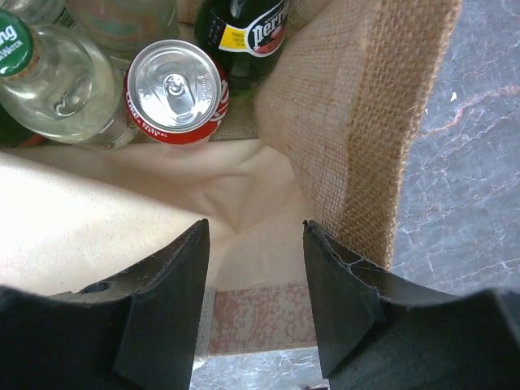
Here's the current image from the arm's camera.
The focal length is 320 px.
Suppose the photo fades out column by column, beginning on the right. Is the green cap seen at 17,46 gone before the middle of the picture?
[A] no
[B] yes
A
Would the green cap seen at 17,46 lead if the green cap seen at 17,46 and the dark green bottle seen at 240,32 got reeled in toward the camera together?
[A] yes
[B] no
A
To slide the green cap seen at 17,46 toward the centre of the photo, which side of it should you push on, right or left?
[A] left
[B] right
A
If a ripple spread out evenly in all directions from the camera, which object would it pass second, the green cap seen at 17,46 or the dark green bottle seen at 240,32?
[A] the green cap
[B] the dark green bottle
B
